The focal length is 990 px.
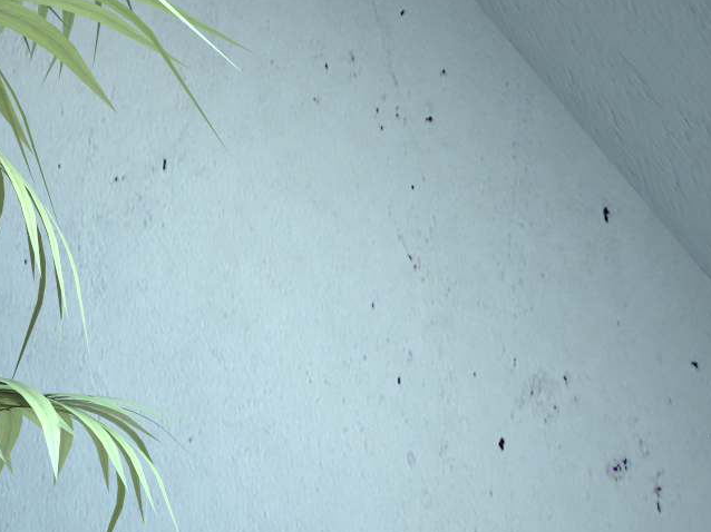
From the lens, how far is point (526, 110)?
58.3 inches

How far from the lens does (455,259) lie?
1.46 metres

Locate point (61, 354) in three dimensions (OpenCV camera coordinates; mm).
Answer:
(-418, 126, 1388)

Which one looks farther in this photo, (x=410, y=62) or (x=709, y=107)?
(x=410, y=62)

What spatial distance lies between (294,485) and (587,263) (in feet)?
1.76

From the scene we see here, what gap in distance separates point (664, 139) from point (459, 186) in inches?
11.7

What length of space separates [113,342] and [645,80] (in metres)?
0.80

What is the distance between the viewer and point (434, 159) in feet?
4.80

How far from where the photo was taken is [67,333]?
139cm

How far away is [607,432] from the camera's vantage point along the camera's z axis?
147 centimetres

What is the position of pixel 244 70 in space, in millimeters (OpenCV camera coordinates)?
(-163, -287, 1439)

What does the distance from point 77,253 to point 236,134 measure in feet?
0.94

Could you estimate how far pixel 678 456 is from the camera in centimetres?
148

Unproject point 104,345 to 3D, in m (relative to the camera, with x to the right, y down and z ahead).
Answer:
(-0.36, 0.11, 1.40)

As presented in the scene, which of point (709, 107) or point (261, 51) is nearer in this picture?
point (709, 107)

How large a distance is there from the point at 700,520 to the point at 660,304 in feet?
1.05

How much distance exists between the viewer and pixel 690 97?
3.87 ft

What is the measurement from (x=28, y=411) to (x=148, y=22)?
3.24ft

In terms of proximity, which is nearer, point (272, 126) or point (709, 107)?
point (709, 107)

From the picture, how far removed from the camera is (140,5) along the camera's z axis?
1.43 m

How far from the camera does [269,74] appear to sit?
1.44 meters
